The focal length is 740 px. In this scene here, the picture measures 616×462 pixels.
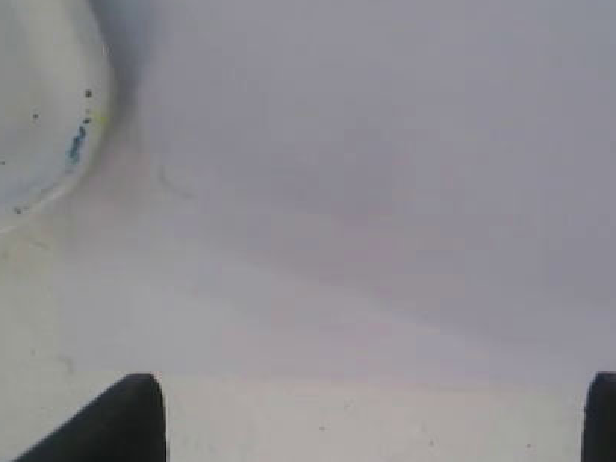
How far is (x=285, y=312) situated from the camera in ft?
0.58

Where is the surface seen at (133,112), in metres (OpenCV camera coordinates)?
(-0.041, -0.028, 0.179)

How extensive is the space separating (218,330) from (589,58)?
0.345 feet

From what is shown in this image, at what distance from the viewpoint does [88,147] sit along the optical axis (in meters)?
0.17

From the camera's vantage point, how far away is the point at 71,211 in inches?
7.21

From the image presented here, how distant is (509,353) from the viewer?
0.17 m

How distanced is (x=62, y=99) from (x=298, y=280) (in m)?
0.07

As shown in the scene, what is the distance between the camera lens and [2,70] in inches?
7.14

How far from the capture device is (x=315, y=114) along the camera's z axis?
6.76 inches

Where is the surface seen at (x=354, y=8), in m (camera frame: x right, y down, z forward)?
(0.011, -0.050, 0.169)

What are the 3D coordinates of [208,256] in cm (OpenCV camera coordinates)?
(-2.3, 0.6, 17.8)

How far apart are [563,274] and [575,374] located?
0.02 metres

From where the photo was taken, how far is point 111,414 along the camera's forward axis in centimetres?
10.3

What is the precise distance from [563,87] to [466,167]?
28 millimetres

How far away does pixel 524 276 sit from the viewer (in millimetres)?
166

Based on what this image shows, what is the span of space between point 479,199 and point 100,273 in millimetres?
91

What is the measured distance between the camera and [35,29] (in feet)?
0.58

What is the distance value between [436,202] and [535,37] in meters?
0.04
